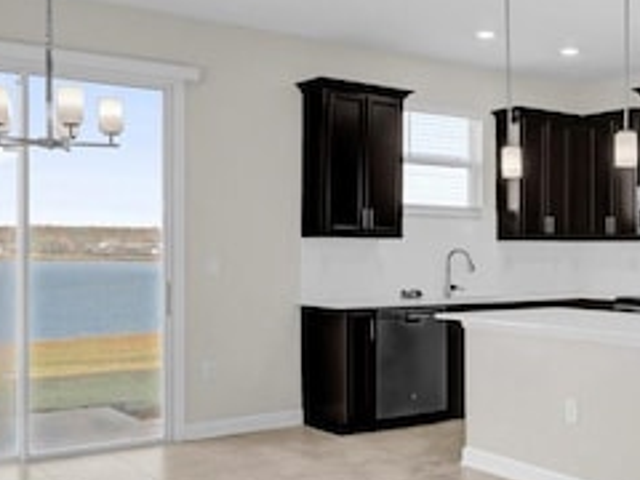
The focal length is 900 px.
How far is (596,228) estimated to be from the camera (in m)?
7.81

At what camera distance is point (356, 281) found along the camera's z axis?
710cm

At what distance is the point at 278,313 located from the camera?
672 cm

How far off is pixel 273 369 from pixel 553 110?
348cm

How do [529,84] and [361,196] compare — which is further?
[529,84]

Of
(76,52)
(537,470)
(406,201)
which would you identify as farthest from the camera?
(406,201)

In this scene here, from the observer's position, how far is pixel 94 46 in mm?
6147

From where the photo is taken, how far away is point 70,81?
6132mm

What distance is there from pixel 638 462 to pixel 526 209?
3764mm

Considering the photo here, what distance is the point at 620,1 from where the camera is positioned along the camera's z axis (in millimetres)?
5534

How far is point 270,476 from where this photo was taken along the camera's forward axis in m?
5.28

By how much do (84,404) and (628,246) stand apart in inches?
184

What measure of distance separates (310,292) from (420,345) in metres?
0.93

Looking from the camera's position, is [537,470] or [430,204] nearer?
[537,470]

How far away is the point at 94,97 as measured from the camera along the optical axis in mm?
6249

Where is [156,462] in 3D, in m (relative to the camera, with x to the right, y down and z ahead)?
(-0.97, 1.36, 5.72)

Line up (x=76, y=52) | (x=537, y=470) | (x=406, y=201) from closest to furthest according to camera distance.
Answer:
1. (x=537, y=470)
2. (x=76, y=52)
3. (x=406, y=201)

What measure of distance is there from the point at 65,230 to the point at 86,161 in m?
0.47

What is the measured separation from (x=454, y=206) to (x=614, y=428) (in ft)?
11.8

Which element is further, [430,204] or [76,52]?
[430,204]

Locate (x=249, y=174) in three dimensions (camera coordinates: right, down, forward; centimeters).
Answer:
(-48, -46, 663)

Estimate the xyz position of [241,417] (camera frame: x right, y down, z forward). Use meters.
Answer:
(-0.53, 1.25, 6.54)

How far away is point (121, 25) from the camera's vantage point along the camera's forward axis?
20.5 ft
